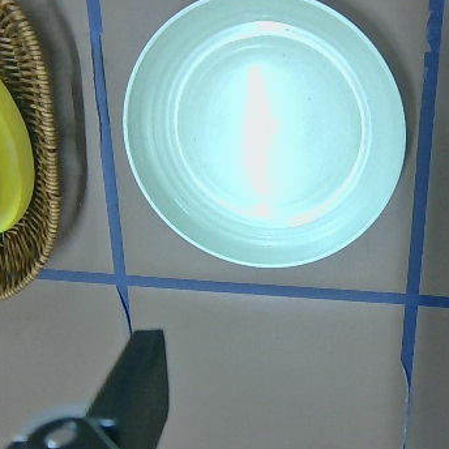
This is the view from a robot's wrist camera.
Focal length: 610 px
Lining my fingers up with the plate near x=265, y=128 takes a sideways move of 45 millimetres left.
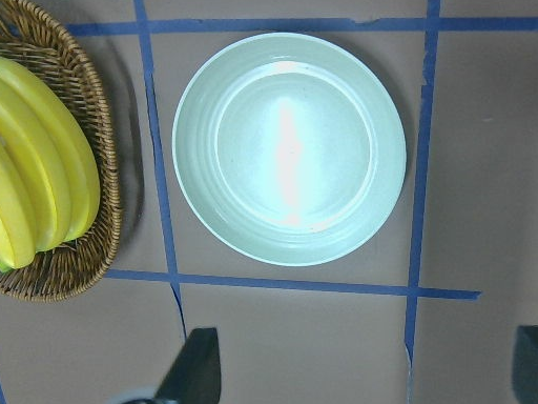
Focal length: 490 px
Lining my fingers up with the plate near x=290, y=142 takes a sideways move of 51 millimetres left.
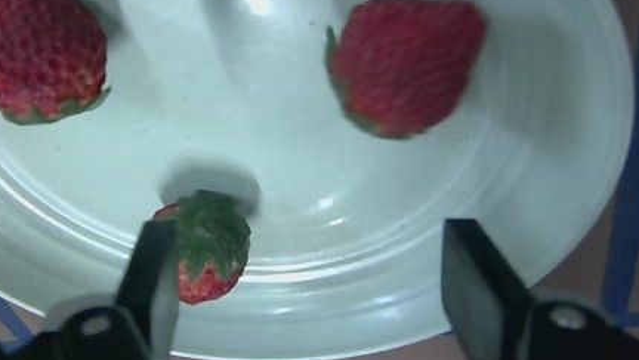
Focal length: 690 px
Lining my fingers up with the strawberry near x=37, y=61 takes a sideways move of 61 millimetres left.
